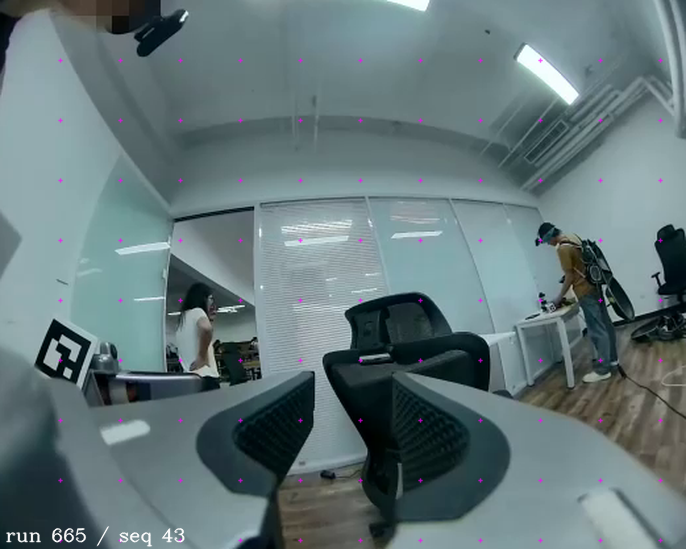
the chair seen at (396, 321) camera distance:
52 cm
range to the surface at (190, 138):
181 cm
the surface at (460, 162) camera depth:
240 cm
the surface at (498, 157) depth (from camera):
260 cm
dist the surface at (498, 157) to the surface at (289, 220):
361 cm
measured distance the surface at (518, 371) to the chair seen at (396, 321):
224 cm
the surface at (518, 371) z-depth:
158 cm
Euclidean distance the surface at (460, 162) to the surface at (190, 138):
359 cm
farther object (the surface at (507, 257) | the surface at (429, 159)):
the surface at (429, 159)
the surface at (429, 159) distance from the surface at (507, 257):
160 cm
